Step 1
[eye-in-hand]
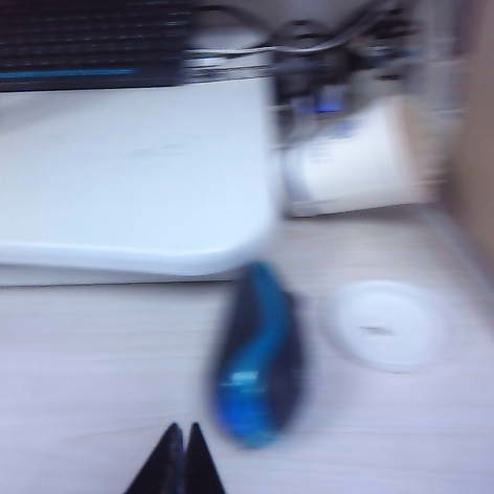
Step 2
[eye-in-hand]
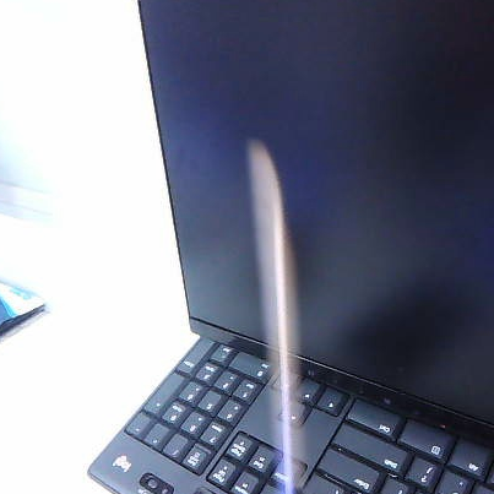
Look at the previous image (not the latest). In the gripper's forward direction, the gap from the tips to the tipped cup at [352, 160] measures 23.4 centimetres.
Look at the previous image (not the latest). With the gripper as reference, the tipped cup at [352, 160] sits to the right.
